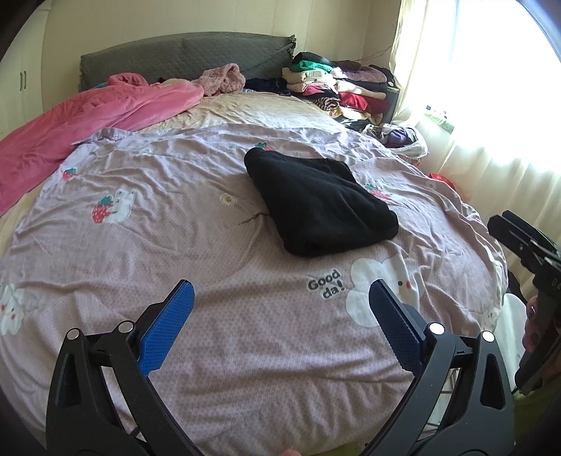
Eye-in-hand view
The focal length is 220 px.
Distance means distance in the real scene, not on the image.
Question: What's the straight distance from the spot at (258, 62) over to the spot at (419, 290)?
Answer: I'd say 213.6 centimeters.

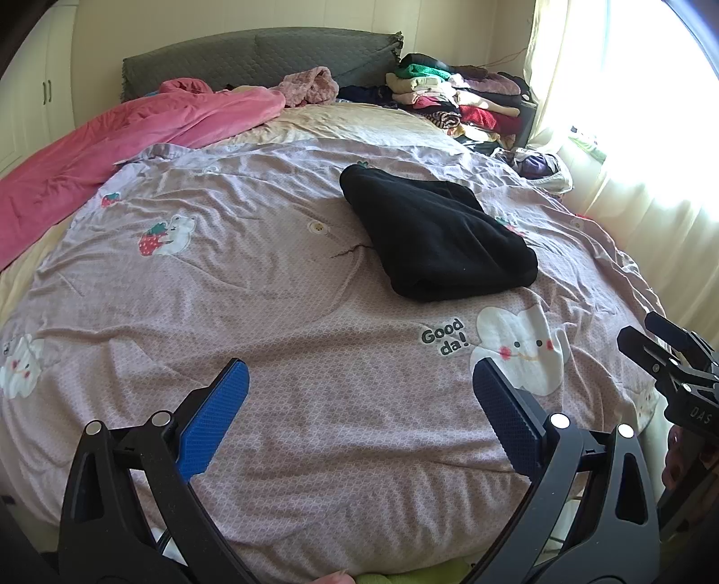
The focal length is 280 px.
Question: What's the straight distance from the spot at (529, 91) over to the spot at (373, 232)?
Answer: I'd say 223.1 centimeters.

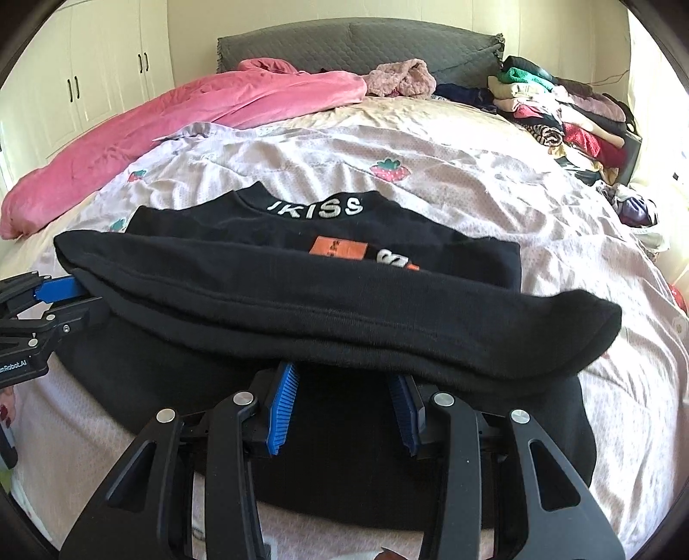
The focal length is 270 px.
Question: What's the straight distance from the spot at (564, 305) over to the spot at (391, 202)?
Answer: I'd say 18.1 centimeters.

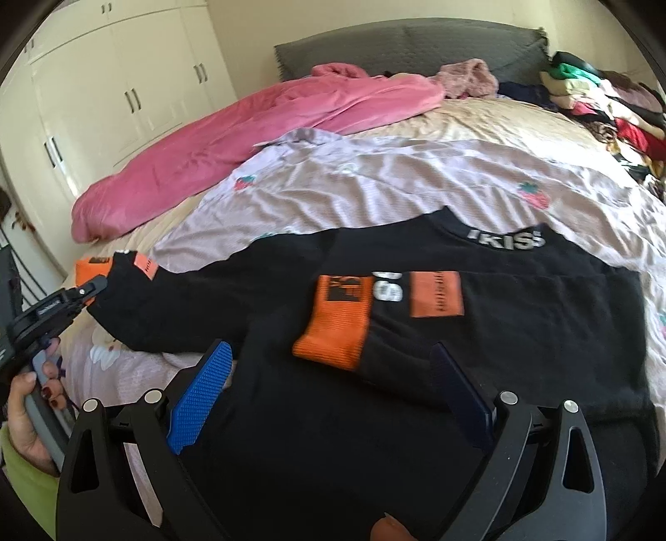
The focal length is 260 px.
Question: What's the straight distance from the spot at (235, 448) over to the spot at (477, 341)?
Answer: I'd say 18.7 centimeters.

